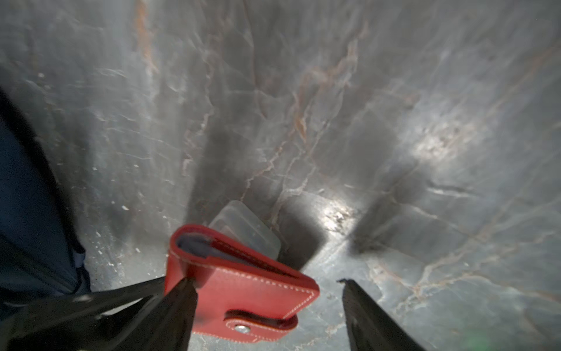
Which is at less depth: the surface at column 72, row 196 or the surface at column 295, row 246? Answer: the surface at column 295, row 246
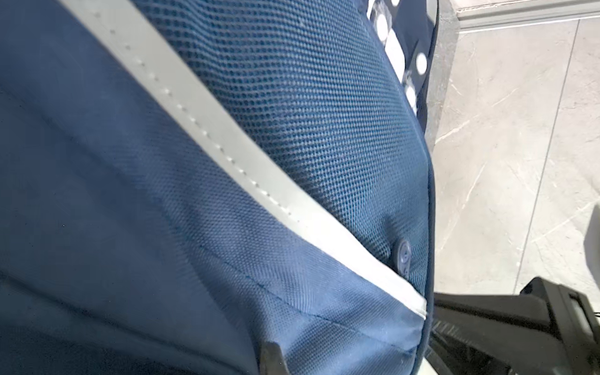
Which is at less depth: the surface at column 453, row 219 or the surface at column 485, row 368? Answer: the surface at column 485, row 368
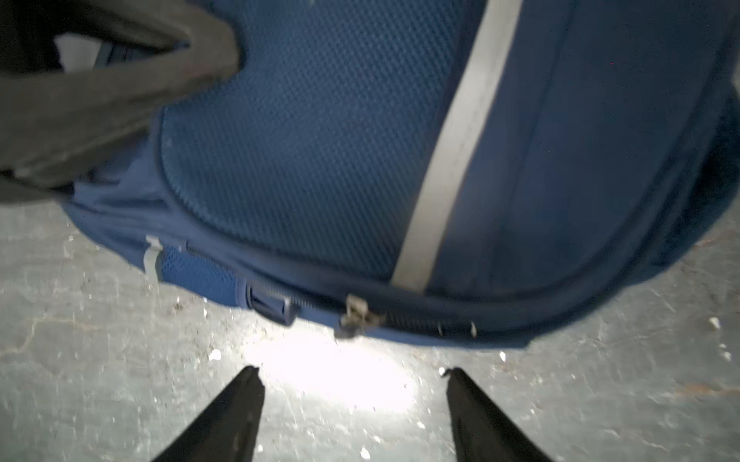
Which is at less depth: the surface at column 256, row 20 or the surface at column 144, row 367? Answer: the surface at column 256, row 20
